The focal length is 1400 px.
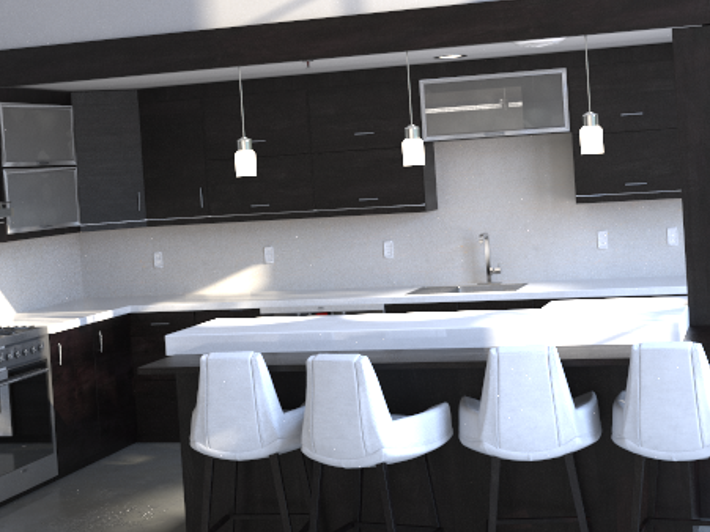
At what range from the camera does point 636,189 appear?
8.26 metres

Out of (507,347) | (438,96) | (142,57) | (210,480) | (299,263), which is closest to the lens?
(507,347)

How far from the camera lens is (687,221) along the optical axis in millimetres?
6243

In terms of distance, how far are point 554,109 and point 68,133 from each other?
3061 millimetres

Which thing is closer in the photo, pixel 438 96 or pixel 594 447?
pixel 594 447

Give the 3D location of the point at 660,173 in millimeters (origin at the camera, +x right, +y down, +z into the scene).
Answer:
(1789, -542, 8212)

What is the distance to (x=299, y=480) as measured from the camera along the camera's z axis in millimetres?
6255

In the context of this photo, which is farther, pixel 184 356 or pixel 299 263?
pixel 299 263

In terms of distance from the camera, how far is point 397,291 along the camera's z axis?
28.4ft

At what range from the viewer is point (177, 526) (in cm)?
677

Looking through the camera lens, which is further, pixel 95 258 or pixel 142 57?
pixel 95 258

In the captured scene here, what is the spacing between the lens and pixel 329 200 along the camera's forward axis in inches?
346

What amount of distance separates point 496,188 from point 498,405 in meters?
3.60

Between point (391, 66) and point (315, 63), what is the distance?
0.80 m

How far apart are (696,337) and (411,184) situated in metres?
3.08

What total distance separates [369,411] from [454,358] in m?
0.49

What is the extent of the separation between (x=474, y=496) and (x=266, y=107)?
3622 millimetres

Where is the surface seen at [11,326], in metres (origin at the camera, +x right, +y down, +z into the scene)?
(-1.97, 0.35, 7.99)

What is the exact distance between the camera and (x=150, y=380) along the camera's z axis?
8.90 meters

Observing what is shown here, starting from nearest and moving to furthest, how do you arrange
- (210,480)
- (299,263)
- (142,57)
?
1. (210,480)
2. (142,57)
3. (299,263)

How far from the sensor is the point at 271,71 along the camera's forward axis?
8403 millimetres

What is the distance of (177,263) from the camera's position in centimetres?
948

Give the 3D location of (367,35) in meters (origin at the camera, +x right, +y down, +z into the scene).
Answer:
(0.06, -1.09, 6.56)
